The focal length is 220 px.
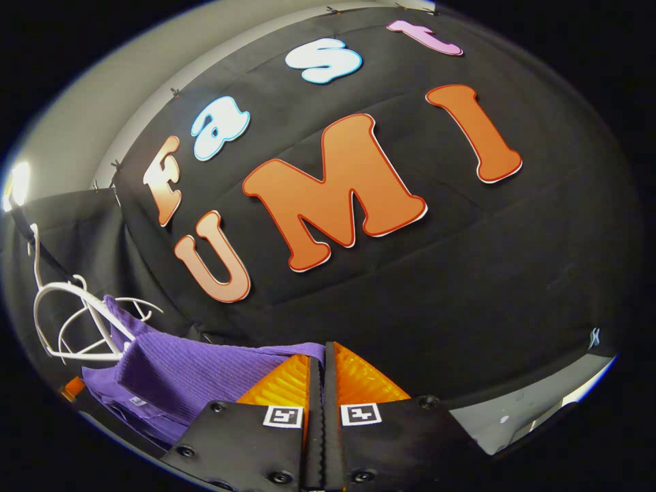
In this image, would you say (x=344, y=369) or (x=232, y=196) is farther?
(x=232, y=196)

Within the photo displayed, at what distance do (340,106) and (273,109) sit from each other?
0.203m

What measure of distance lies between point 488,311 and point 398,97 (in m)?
0.698

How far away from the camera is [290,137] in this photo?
51.2 centimetres

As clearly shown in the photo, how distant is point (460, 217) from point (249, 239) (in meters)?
0.573

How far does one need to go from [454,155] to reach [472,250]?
264 mm

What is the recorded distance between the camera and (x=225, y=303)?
0.701 m

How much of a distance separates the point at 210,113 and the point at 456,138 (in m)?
0.789

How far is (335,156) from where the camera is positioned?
49.0 centimetres

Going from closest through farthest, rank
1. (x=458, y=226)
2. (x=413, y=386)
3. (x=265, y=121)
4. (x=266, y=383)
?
1. (x=266, y=383)
2. (x=458, y=226)
3. (x=265, y=121)
4. (x=413, y=386)

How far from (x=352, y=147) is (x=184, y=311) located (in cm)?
95.6

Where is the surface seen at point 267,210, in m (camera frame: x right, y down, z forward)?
(-0.165, -0.110, 0.572)

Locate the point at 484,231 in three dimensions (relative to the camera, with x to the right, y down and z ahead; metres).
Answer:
(0.387, -0.044, 0.433)

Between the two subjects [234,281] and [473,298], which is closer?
[473,298]

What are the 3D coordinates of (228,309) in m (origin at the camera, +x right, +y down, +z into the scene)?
(-0.364, 0.266, 0.708)

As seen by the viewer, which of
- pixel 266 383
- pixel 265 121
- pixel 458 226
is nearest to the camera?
pixel 266 383

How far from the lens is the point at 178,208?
2.149 feet

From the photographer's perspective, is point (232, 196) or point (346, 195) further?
point (232, 196)

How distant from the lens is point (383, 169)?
47.0 centimetres

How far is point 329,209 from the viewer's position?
1.725ft

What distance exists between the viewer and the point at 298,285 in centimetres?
60.4

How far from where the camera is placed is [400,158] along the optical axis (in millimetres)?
453

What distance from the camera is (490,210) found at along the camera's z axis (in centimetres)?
41.6
